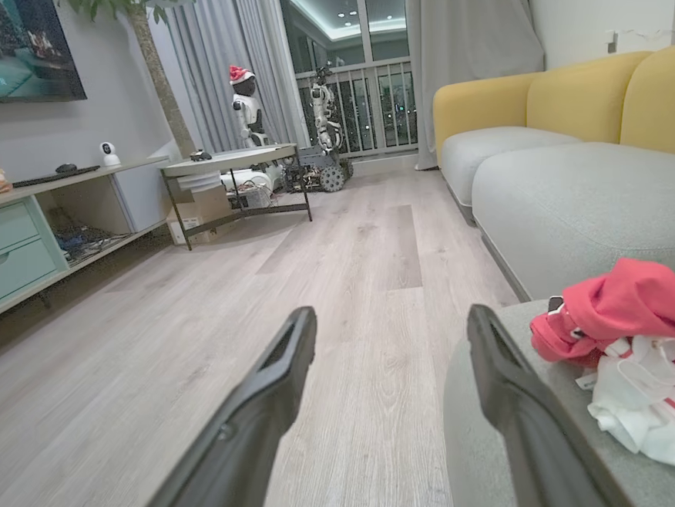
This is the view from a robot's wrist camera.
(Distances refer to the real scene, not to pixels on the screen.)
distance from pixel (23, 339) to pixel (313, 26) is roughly 3.3 m
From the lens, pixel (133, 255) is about 2.5 m away.
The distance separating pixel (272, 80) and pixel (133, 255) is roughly 2.0 m.
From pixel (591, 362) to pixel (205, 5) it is 3.8 m.
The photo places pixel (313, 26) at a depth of 3.6 m.
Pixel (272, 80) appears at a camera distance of 3.6 m.
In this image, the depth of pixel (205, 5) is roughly 3.3 m.
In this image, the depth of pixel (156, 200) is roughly 2.3 m.
